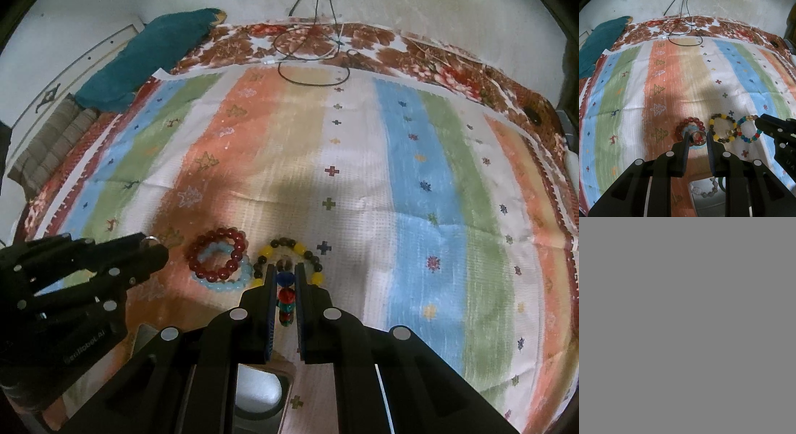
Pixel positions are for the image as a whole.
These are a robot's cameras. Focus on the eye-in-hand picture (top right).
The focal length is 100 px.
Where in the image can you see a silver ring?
(698, 137)

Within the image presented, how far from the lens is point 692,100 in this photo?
0.897 feet

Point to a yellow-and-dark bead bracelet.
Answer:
(721, 128)

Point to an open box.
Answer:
[694, 200]

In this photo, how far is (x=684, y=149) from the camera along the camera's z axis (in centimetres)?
8.5

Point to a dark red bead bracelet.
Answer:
(679,130)

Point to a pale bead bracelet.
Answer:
(704, 190)

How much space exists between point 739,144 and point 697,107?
0.143 metres

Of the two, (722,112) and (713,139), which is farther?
(722,112)

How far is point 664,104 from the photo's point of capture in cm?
26.3

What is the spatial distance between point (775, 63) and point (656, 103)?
73.2 cm

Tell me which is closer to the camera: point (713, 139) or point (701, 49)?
point (713, 139)

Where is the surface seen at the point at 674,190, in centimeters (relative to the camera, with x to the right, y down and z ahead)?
(-3.1, 16.5, 15.9)

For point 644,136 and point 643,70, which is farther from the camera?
point 643,70

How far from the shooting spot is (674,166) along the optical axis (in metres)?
0.066

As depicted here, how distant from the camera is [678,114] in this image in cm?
25.1

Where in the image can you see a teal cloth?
[596, 46]

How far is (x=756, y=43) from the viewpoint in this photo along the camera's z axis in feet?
1.777

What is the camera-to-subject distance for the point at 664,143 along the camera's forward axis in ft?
0.697

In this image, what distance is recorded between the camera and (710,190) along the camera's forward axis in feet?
0.531

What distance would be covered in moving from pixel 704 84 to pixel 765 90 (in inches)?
9.47

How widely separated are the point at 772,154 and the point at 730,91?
0.756 feet

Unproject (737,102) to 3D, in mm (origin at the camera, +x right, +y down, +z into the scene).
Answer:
(144, -20, 271)
